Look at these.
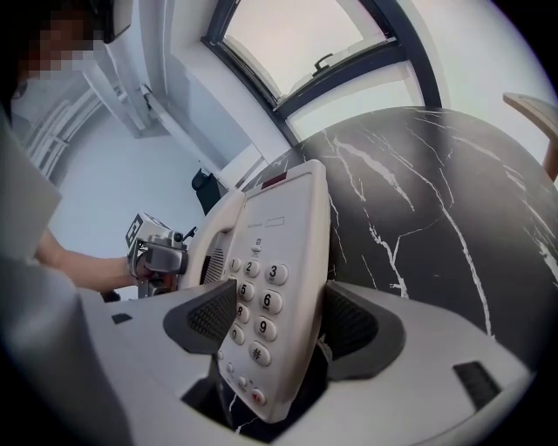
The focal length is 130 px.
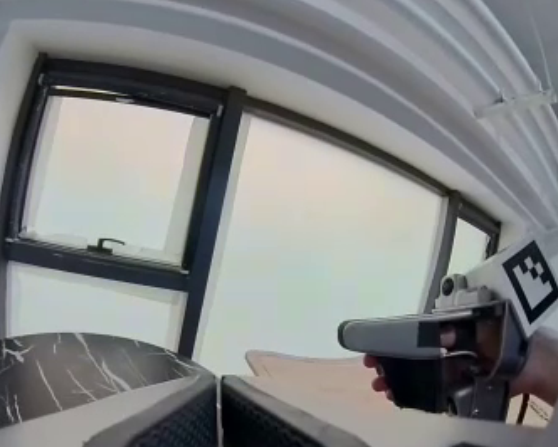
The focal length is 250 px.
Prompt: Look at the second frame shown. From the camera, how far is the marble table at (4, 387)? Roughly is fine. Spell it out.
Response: eleven inches

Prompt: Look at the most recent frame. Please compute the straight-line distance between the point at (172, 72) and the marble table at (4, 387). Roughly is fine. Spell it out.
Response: fifty-one inches

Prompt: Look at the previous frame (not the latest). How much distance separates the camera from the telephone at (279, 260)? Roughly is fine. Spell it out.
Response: four inches

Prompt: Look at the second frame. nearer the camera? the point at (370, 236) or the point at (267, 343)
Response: the point at (267, 343)

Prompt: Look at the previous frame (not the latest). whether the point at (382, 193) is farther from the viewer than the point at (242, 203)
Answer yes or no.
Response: no

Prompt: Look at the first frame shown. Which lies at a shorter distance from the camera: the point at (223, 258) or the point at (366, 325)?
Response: the point at (366, 325)

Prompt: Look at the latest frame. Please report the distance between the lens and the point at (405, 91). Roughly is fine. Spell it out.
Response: forty-eight inches

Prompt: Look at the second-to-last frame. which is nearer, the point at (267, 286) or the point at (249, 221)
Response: the point at (267, 286)

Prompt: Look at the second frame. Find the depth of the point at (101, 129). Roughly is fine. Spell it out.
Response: thirty-seven inches

